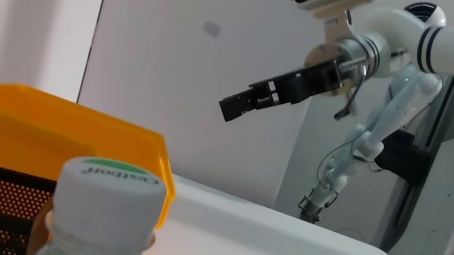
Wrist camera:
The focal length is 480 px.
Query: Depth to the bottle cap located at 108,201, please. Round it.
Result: 5 inches
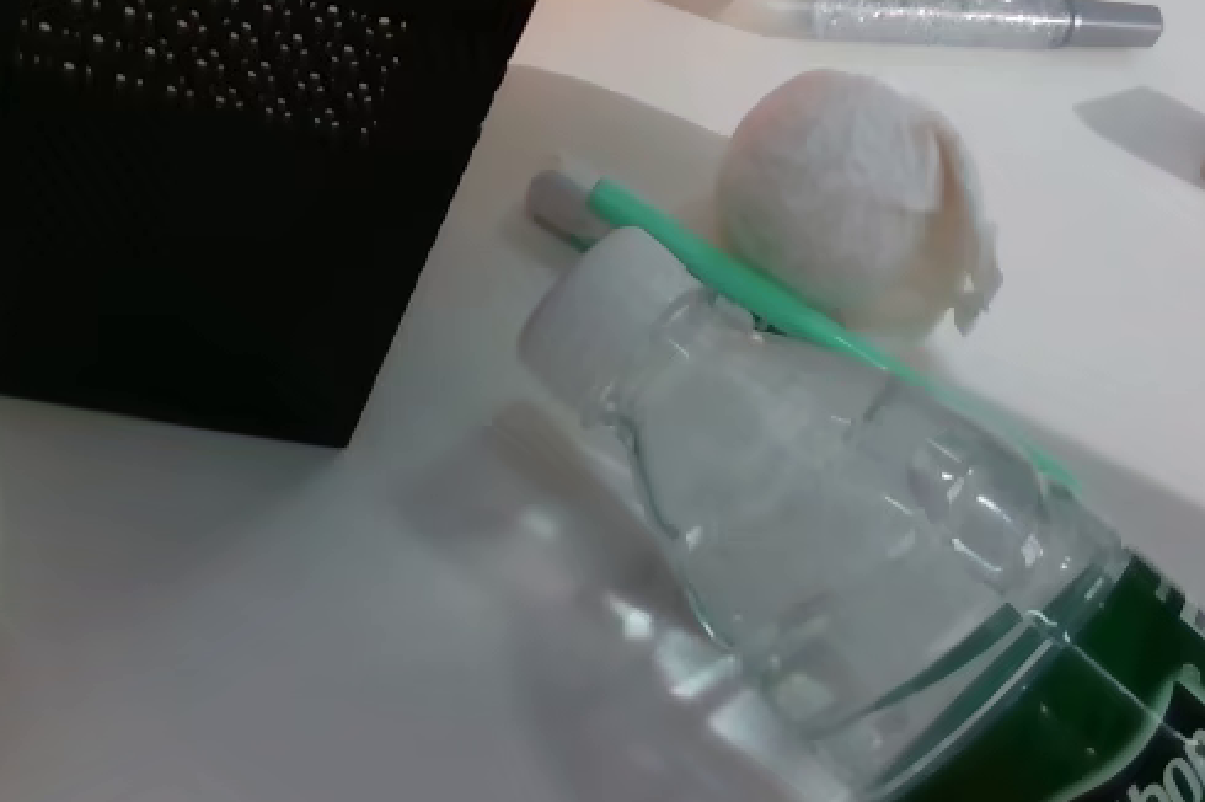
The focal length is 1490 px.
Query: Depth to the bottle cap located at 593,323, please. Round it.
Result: 10 inches
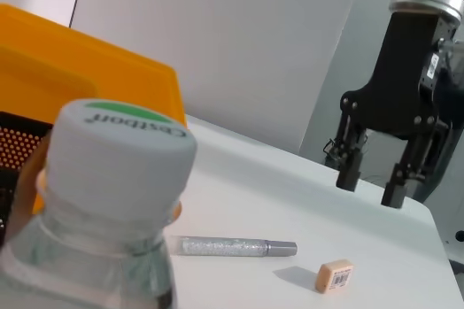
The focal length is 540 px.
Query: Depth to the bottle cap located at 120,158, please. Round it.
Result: 4 inches
